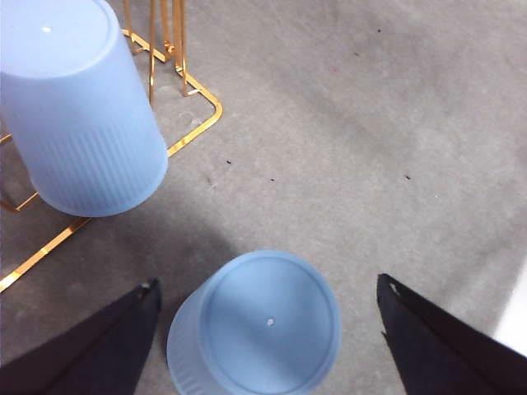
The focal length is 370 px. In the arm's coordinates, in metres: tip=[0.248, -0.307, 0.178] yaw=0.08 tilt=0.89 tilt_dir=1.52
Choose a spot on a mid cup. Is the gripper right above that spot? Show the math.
Mid cup: at (79, 107)
Where the gripper would land: (263, 304)
Offset right in the image ≈ -0.081 m
Offset up in the image ≈ 0.079 m
Image right, in the arm's axes = (cos(yaw), sin(yaw)) = (cos(0.08), sin(0.08)) = (0.997, 0.080)
Image up, in the arm's axes = (-sin(yaw), cos(yaw)) = (-0.080, 0.997)
Move = offset right × image right + offset up × image up = -0.081 × (0.997, 0.080) + 0.079 × (-0.080, 0.997) = (-0.087, 0.072) m
New position = tip + move = (0.248, -0.307) + (-0.087, 0.072) = (0.161, -0.235) m
Length of the move = √((-0.087)² + 0.072²) = 0.113 m
Lined up (within 0.02 m)? 0.113 ≥ 0.02, so no
